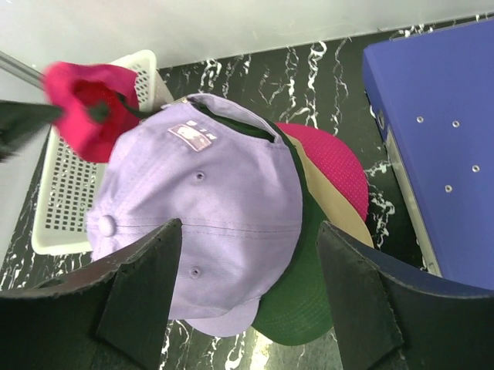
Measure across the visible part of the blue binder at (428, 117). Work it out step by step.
Physical span ≈ 27.7 cm
Edge pixels: (428, 33), (428, 266)
Span in pixels = 266 - 33 = 233 px
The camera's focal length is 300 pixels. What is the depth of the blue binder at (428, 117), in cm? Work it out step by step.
Distance = focal length · physical span / span in pixels = 300 · 27.7 / 233 = 35.7 cm
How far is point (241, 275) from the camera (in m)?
0.214
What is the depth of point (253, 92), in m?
0.538
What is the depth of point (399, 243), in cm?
37.3
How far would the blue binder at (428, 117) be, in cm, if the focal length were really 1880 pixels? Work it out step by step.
Distance = focal length · physical span / span in pixels = 1880 · 27.7 / 233 = 223.5 cm
